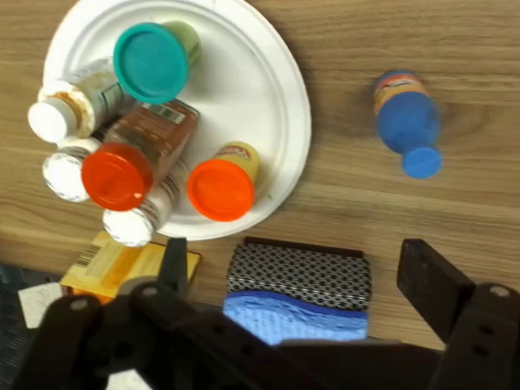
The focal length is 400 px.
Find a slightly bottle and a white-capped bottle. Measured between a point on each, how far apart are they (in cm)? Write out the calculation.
Slightly bottle: pixel (81, 98), depth ≈ 25.7 cm
White-capped bottle: pixel (62, 166), depth ≈ 28.0 cm
Gap in the image plane ≈ 4.7 cm
Depth gap = 28.0 - 25.7 = 2.3 cm
Total distance = √(gap in the image plane² + depth gap²) = √(4.7² + 2.3²) = 5.2 cm
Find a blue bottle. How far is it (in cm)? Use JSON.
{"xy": [406, 111], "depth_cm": 21.4}
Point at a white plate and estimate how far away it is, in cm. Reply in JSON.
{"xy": [245, 90], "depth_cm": 30.4}
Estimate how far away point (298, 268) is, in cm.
33.2
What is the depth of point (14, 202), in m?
0.438
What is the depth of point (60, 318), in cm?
10.1
